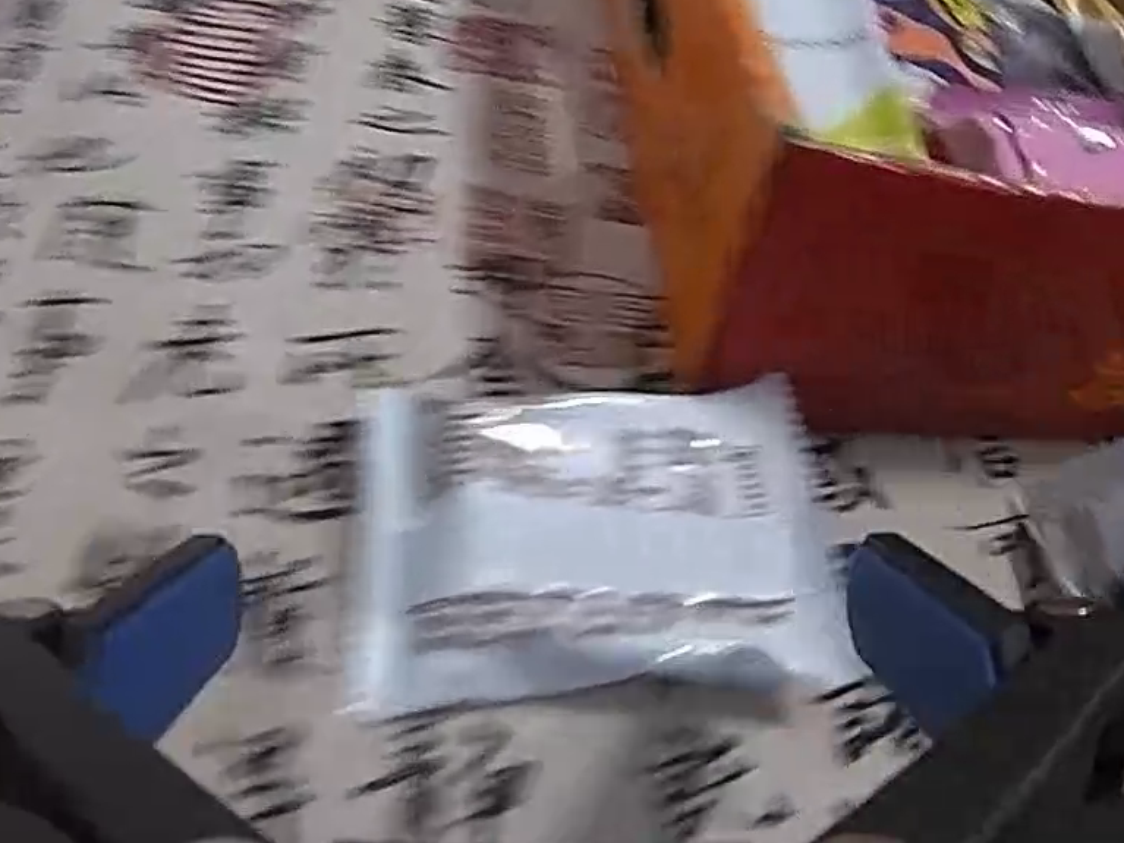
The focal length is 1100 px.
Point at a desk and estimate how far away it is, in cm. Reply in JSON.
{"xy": [56, 217], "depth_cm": 22.8}
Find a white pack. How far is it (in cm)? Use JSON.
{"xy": [583, 540], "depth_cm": 17.5}
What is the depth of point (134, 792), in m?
0.065
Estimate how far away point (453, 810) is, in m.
0.151
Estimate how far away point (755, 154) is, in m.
0.186
